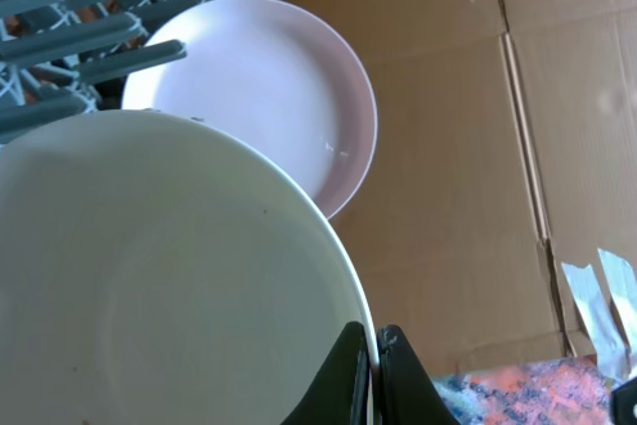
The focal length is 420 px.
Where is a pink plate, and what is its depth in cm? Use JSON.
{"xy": [282, 90], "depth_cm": 33.8}
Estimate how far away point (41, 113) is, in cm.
22.2
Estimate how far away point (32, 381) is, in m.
0.12
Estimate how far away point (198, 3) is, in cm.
32.2
